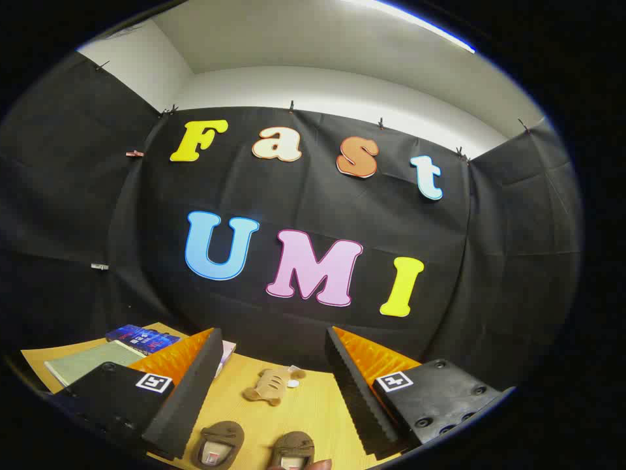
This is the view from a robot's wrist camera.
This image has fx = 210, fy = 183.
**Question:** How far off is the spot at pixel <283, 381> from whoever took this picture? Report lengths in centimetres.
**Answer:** 51.8 cm

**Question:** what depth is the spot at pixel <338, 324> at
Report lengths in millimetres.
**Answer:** 839 mm

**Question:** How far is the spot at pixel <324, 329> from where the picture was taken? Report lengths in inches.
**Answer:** 32.6 in

